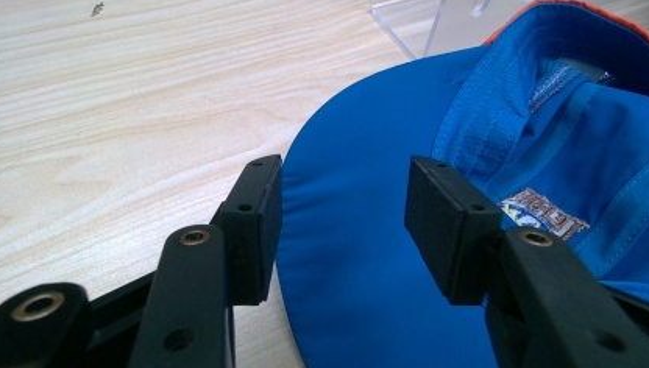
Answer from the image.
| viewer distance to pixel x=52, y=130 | 17.2 centimetres |
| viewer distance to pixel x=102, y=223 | 14.7 centimetres |
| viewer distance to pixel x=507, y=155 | 14.3 centimetres |
